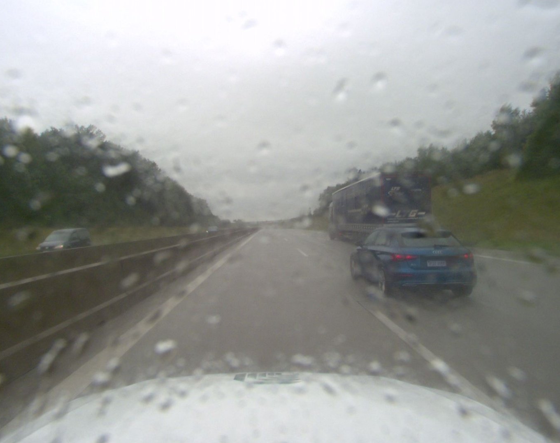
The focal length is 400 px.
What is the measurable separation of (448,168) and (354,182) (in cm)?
439

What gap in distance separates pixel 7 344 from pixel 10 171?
61795 mm

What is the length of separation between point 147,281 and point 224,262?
735 centimetres

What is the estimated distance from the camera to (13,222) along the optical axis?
56.5 metres

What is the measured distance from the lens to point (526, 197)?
32616 millimetres

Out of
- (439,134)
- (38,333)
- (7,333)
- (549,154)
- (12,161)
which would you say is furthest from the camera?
(12,161)

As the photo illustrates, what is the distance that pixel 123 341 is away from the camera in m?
5.12

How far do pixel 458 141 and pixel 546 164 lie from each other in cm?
2152

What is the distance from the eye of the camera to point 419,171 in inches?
770

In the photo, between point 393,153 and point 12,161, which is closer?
point 393,153

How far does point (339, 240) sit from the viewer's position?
3175 centimetres

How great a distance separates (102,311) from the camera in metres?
6.00

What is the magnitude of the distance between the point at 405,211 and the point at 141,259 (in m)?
14.3

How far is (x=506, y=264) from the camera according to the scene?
6.15 metres

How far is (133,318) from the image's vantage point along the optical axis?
638 cm

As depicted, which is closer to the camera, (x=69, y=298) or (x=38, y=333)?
(x=38, y=333)

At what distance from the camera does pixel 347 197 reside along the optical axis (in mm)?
19956

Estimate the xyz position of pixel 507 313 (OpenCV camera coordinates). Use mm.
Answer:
(3357, 1342, 6098)

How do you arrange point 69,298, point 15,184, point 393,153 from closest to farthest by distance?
1. point 69,298
2. point 393,153
3. point 15,184

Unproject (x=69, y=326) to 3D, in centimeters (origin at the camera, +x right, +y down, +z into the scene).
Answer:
(-275, 134, 506)

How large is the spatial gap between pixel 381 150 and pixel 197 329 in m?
15.9

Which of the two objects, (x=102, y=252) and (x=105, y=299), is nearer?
(x=105, y=299)

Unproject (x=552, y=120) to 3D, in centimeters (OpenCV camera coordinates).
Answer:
(2234, -824, 3403)
